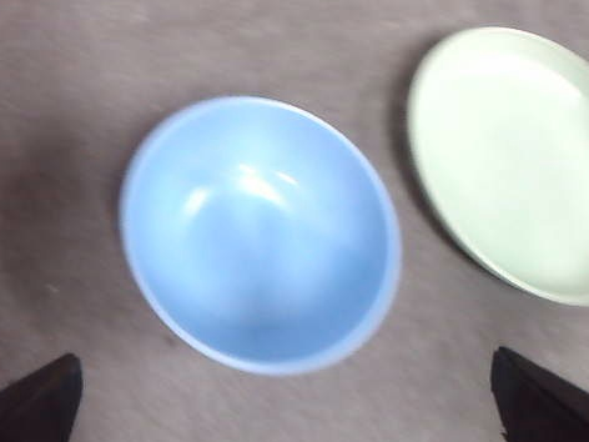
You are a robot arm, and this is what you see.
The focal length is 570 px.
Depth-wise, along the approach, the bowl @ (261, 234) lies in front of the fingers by 19 cm.
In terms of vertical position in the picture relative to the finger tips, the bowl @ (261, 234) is further up.
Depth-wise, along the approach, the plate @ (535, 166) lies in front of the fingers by 29 cm.
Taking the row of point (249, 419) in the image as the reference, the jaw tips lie above it.
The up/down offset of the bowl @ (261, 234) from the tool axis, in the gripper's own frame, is 4 cm down.
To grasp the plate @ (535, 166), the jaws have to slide right.
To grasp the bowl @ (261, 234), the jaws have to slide left.
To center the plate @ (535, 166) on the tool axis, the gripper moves 17 cm to the right and 3 cm down.
